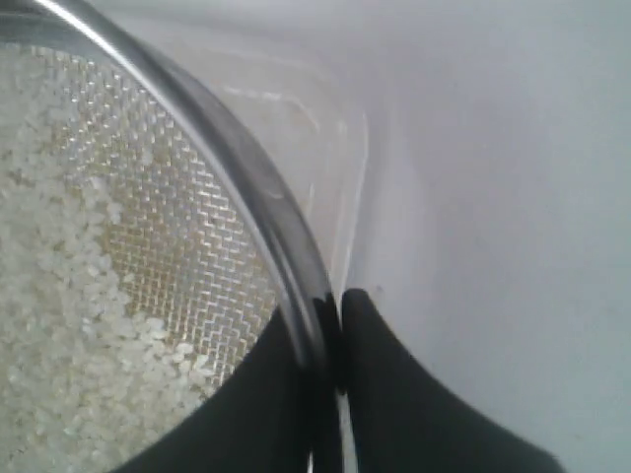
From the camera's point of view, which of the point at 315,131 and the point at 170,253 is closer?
the point at 170,253

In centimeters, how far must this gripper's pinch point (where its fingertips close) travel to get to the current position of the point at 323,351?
3.3

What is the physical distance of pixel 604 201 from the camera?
16.2cm

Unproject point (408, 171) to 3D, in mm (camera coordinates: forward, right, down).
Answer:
(170, 33, -16)

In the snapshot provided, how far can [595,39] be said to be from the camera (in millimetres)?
155

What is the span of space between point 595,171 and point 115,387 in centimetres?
16.0

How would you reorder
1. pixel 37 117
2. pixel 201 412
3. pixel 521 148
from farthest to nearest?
1. pixel 521 148
2. pixel 37 117
3. pixel 201 412

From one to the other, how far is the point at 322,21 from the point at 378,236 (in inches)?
3.02

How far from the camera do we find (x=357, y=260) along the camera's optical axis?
17.7 cm

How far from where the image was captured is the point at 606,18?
15.4 cm

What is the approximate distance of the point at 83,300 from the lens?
0.134 metres

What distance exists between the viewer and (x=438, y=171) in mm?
169

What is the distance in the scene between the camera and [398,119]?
0.168m

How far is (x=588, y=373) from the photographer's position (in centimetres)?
17.0

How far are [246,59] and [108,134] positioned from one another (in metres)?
0.062

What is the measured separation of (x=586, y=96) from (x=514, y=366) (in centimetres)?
9.5

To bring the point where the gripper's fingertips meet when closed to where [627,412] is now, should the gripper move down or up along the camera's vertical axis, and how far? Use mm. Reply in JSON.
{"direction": "down", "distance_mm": 34}

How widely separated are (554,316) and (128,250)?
0.460 feet

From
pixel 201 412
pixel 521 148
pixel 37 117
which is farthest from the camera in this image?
pixel 521 148

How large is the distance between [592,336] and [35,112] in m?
0.186

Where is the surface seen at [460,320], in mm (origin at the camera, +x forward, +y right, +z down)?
(175, 52, 37)

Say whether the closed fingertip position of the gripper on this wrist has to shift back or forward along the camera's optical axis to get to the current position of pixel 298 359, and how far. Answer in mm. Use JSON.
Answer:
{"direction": "back", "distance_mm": 32}

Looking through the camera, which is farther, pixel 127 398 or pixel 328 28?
pixel 328 28

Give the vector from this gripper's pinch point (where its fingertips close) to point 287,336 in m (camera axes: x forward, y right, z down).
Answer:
(-0.023, -0.007, -0.010)

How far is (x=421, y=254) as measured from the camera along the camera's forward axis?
0.174m

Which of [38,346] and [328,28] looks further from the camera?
[328,28]

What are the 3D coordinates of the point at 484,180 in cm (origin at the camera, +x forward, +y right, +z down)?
(16.7, 5.8, -1.2)
